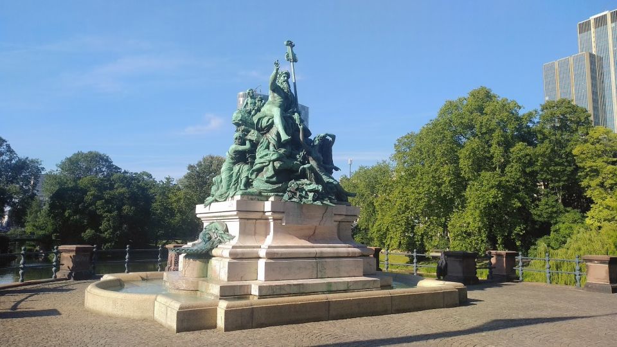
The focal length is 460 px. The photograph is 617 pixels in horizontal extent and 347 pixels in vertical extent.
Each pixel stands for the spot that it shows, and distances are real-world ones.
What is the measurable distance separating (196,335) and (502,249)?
26.8 meters

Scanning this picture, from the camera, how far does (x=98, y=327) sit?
287 inches

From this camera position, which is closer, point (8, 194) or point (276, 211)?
point (276, 211)

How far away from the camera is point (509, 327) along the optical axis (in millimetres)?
7859

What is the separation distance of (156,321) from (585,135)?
106ft

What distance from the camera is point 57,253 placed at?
1498cm

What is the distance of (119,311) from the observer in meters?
7.99

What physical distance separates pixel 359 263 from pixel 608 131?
85.8 ft

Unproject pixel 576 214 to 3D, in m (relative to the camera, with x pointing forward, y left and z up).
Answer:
(27.95, -16.17, -2.46)

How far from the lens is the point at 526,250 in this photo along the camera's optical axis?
3020 cm

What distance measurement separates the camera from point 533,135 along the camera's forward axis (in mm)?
31750

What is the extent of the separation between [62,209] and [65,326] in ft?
131

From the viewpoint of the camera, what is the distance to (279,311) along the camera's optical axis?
7.33 metres

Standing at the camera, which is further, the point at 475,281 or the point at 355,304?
the point at 475,281

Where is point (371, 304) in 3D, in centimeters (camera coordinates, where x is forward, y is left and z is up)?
(829, -113, -234)

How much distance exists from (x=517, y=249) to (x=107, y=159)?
51.7 meters

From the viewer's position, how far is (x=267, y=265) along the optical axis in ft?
28.2

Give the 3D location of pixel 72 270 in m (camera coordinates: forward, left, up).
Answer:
(15.34, 7.81, -3.20)

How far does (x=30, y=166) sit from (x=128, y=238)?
13949 mm

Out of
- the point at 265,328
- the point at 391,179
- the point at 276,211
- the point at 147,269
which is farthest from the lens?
the point at 391,179

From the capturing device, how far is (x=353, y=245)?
33.5 feet

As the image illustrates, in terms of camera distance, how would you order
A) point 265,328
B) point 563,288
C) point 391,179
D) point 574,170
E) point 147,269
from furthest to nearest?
point 391,179 → point 574,170 → point 147,269 → point 563,288 → point 265,328
